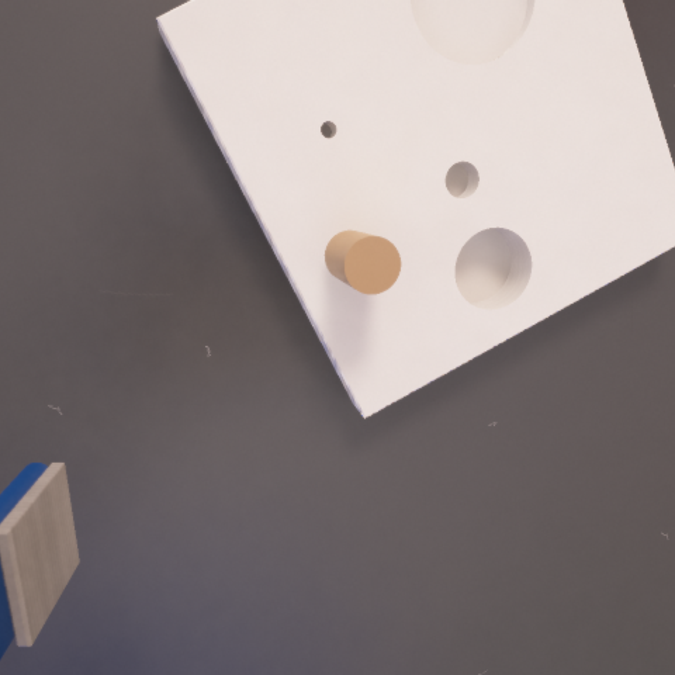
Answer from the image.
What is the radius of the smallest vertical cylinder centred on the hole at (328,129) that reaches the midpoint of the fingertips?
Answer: 6.9 centimetres.
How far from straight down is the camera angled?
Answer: 18°.
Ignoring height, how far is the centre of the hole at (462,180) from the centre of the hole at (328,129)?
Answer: 3.7 centimetres.
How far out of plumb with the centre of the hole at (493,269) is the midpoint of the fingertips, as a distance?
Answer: 5.9 centimetres.
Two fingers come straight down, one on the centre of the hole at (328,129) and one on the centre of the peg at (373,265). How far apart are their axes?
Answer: 3.2 centimetres.
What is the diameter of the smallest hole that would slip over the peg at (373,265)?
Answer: 1.3 centimetres.
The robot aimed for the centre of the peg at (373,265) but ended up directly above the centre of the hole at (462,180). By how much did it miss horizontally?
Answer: 3.6 centimetres.
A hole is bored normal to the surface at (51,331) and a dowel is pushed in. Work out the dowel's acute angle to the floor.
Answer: 90°.
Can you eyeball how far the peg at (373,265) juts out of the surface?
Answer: 2.3 centimetres.
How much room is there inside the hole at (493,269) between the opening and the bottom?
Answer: 1.2 centimetres.
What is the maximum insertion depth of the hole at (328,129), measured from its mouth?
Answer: 0.6 centimetres.
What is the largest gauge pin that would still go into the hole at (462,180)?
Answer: 0.9 centimetres.
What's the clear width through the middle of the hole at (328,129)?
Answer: 0.4 centimetres.
